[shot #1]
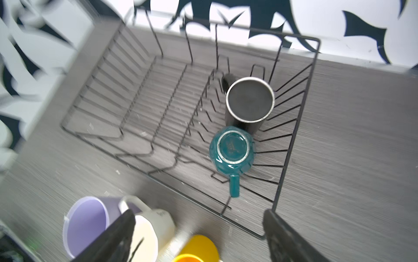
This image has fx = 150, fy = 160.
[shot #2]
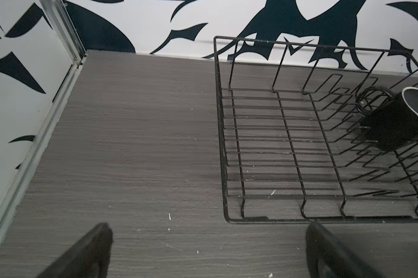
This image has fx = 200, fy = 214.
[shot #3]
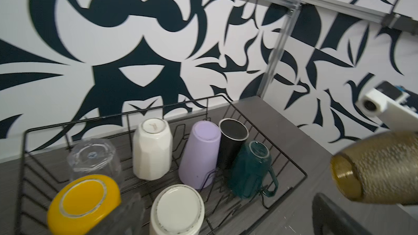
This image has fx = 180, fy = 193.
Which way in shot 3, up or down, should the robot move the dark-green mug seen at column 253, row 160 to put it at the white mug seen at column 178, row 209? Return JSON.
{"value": "down"}
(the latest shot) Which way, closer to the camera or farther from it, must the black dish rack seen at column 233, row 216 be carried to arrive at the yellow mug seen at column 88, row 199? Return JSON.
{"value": "closer"}
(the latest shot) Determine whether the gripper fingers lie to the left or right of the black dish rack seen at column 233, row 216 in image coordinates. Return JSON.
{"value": "left"}
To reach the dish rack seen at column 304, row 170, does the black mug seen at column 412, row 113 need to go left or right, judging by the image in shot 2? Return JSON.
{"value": "left"}
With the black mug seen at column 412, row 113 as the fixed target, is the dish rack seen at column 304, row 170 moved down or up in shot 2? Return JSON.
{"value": "up"}
